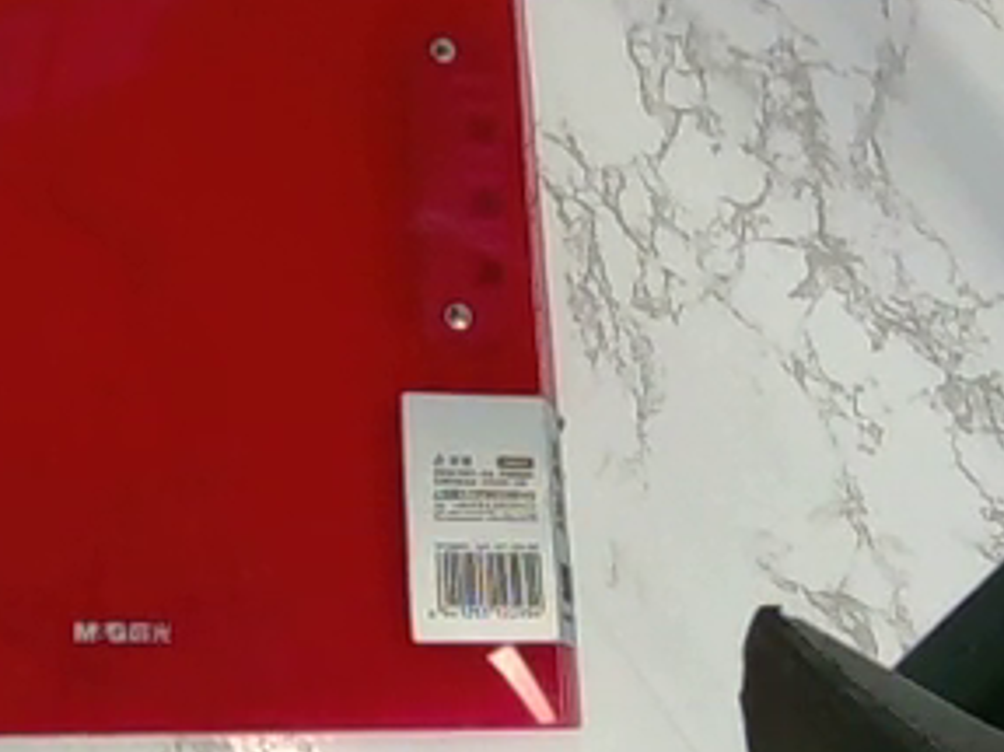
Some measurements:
Confirm or deny: the barcode sticker @ <491, 582> is wider than 0.03 metres. Answer yes or no. -> Yes
What's the span of the barcode sticker @ <491, 582> along its longest direction? [m] Number only. -> 0.070
What's the range from the camera to the red folder? [m] Number only. -> 0.380
What is the distance between the camera and the barcode sticker @ <491, 582>? [m] Number only. -> 0.375
